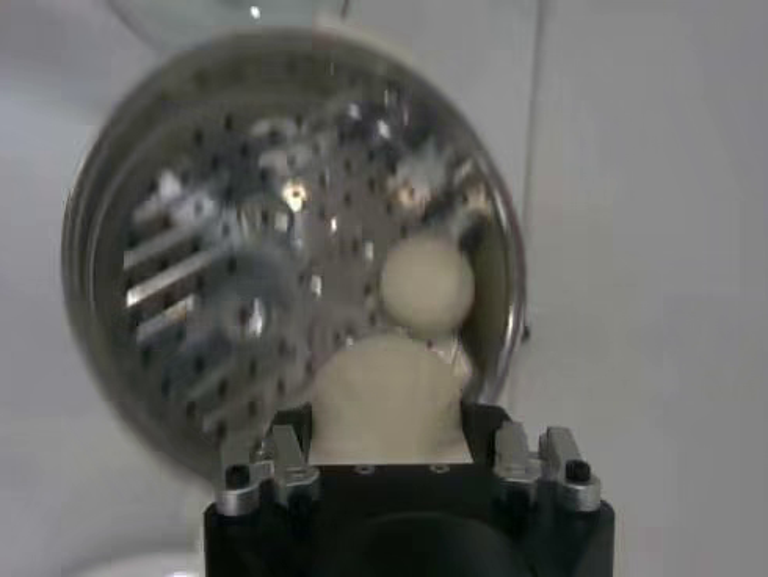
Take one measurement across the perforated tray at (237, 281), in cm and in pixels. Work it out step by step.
Real size ≈ 29.7 cm
Opposite edges: (67, 300), (499, 175)
Size in the image = √((499 − 67)² + (300 − 175)²) = 450 px
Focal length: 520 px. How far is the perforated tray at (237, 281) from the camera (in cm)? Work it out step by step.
Depth = focal length × real size / size in the image = 520 × 29.7 / 450 = 34.3 cm
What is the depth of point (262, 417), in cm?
36.5
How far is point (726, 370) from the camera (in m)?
0.730
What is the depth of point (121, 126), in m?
0.289
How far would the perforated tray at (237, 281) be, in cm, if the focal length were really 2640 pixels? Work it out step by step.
Depth = focal length × real size / size in the image = 2640 × 29.7 / 450 = 174.2 cm
